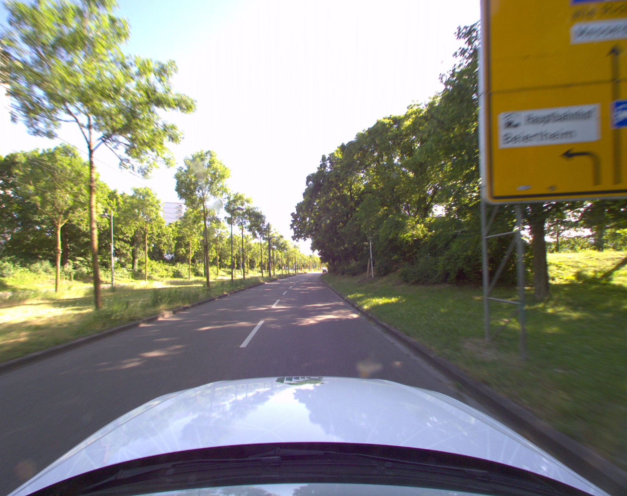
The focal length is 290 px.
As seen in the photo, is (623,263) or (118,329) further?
(623,263)

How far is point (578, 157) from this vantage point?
13.7ft

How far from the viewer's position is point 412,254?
17.5 m

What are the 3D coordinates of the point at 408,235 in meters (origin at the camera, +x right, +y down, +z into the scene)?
(5.04, -0.62, 15.92)

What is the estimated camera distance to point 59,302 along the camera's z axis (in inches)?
521

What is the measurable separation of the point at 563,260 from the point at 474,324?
14.7m

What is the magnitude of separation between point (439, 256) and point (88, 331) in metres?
14.6

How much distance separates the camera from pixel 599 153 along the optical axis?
4.18 meters

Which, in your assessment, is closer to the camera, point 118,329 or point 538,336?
point 538,336

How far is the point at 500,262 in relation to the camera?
42.7ft

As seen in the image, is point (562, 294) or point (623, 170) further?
point (562, 294)

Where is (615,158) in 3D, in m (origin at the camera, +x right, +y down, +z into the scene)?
(3.97, -1.16, 4.16)

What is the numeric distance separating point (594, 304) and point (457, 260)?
487 cm

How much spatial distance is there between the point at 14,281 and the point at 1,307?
17.6m

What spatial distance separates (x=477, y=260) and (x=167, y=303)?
41.7 feet

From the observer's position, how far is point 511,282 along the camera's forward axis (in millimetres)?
13106

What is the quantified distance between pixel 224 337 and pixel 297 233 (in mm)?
32159

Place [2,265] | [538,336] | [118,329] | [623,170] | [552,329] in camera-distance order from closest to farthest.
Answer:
[623,170]
[538,336]
[552,329]
[118,329]
[2,265]

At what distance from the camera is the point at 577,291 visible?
11.4 meters

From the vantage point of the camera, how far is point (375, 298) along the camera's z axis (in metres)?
11.5

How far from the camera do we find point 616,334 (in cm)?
532

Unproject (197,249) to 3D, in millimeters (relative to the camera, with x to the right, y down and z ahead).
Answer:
(-24165, 241, 58222)

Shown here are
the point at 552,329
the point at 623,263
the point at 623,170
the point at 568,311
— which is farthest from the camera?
the point at 623,263
